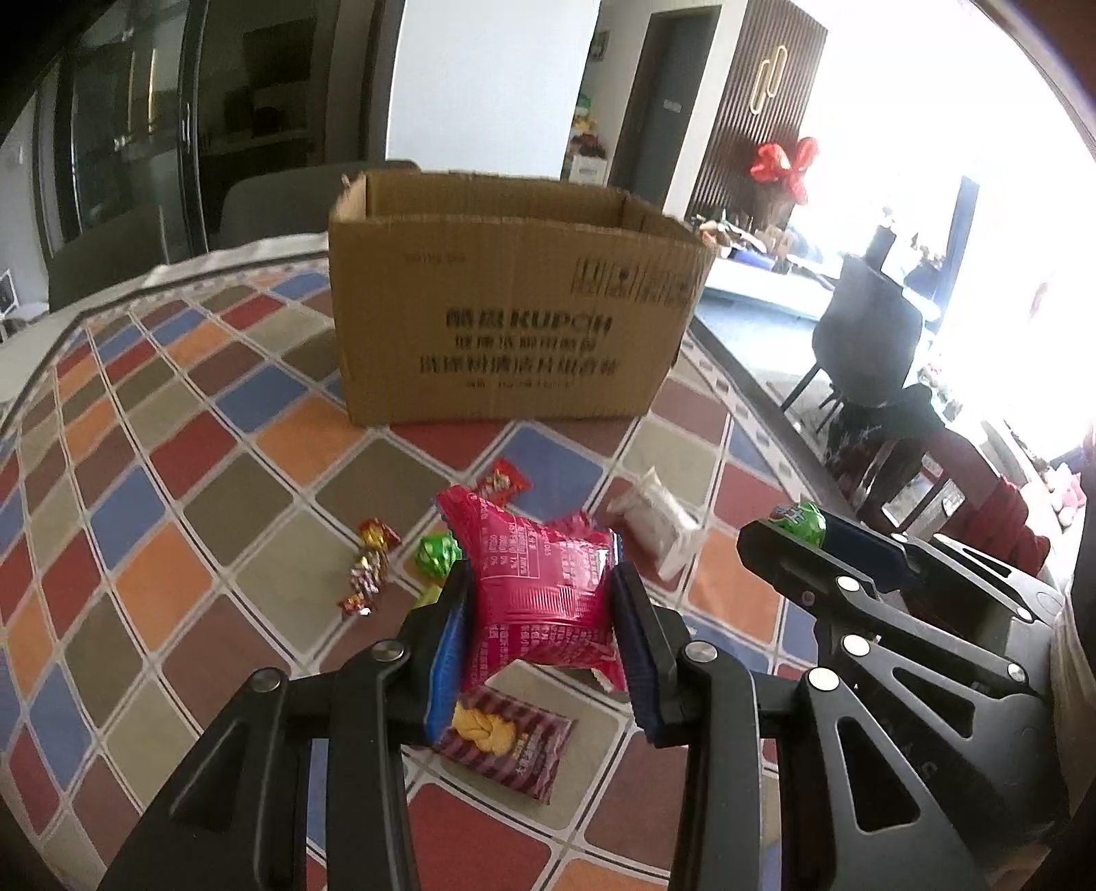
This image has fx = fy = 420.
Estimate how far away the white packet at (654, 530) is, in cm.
25.1
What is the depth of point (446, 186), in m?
0.276
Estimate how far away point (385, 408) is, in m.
0.269
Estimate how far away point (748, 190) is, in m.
2.002
